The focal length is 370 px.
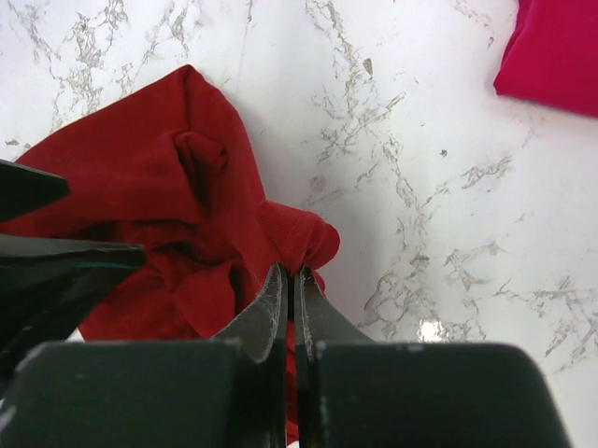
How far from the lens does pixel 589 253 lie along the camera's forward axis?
238mm

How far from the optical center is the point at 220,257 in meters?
0.27

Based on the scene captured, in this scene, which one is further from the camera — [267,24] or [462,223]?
[267,24]

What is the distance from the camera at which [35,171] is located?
0.21 meters

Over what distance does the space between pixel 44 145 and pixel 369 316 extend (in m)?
0.28

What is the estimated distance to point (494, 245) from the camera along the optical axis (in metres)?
0.25

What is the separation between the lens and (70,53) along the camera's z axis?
37.1 centimetres

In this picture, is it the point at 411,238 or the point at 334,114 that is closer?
the point at 411,238

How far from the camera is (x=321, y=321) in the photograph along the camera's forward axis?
89mm

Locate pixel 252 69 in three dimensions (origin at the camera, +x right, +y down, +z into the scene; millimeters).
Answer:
(-39, -137, 319)

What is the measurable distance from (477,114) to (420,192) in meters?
0.07

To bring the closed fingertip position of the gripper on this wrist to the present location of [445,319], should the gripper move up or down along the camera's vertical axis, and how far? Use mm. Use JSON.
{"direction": "down", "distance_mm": 45}

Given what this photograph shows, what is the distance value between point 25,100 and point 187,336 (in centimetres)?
30.8

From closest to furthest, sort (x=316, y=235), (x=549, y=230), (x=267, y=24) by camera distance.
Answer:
1. (x=316, y=235)
2. (x=549, y=230)
3. (x=267, y=24)

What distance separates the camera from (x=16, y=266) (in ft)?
0.44

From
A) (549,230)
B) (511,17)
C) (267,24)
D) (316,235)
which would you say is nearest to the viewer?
(316,235)

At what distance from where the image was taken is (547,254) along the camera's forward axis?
0.798 ft

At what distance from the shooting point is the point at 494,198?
256 millimetres

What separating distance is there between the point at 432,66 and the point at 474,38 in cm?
3.8

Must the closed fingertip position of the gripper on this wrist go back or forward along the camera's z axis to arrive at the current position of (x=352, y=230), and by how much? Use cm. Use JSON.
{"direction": "forward", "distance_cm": 12.6}

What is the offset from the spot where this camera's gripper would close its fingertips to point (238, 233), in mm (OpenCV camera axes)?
(-38, -15, 100)

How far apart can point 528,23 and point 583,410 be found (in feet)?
0.84

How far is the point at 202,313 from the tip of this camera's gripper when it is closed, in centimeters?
13.1

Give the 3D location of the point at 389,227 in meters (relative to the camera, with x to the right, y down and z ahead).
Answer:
(0.068, 0.002, 0.269)

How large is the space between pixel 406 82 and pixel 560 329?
0.674ft

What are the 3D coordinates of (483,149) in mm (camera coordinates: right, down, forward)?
(135, -55, 264)

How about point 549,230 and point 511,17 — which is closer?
point 549,230
